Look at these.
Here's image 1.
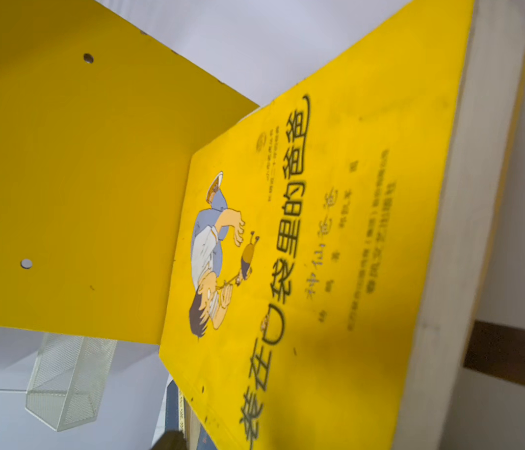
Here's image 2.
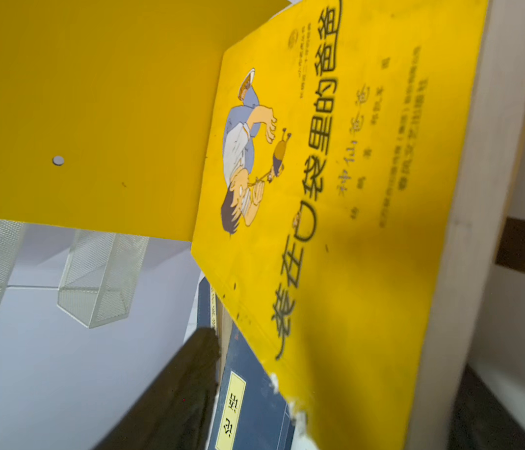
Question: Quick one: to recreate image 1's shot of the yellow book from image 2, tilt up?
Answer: Yes

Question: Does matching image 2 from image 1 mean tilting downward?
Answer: Yes

